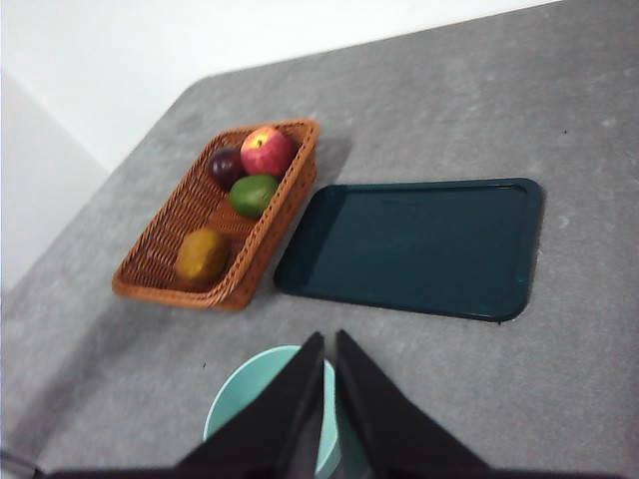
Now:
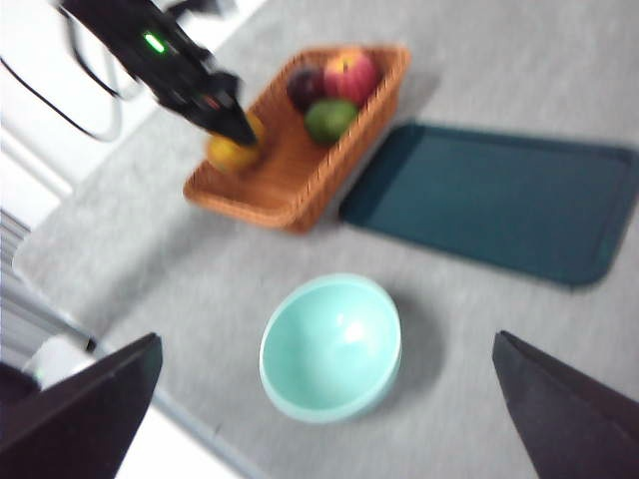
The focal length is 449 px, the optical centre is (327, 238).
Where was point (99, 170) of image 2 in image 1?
[26, 278]
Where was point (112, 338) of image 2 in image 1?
[48, 457]
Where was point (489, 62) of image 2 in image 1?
[392, 121]
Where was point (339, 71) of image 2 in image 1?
[256, 148]
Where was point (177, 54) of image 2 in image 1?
moved
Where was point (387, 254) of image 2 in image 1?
[325, 315]
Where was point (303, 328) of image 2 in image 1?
hidden
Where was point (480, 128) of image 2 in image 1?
[393, 181]
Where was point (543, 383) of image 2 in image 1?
on the gripper
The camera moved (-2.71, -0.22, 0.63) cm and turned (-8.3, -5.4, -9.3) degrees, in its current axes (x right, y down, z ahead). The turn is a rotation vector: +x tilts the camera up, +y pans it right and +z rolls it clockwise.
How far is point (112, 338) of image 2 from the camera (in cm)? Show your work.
Match in image 1: (48, 457)
Lens distortion: small
Corrected for the turn = (48, 457) rotated by (8.3, 5.4, 9.3) degrees = (92, 334)
Parallax in x = 92 - 112 = -20 px
Pixels from centre = 92 - 327 = -235 px
Depth = (focal length * move right - pixels from centre * move ahead) / parallax = (449 * (-2.71) - (-235) * 0.63) / (-20) = (-1216.79 - (-148.05)) / (-20) = -1068.74 / (-20) = 53.4 cm
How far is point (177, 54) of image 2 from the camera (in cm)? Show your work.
Match in image 1: it moved, so can't triangulate
Estimated depth ≈ 44.1 cm
